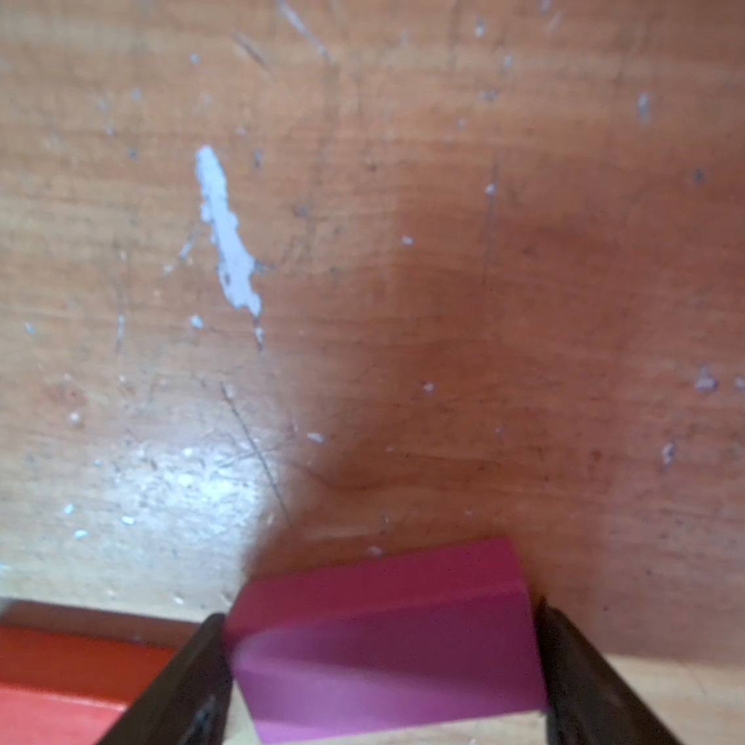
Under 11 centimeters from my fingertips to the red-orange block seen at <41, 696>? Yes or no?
Yes
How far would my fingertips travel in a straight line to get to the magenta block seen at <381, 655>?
About 1.1 centimeters
